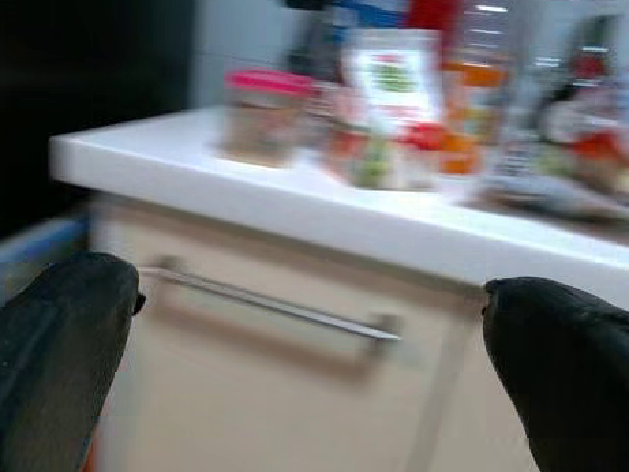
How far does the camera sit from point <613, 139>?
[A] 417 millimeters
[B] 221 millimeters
[A] 417 millimeters
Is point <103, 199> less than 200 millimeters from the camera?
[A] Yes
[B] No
[B] No
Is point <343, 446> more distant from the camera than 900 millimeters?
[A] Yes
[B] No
[B] No
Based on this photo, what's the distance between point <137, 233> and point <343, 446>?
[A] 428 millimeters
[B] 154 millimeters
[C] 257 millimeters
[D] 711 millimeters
[C] 257 millimeters
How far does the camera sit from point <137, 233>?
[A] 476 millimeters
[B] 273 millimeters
[A] 476 millimeters
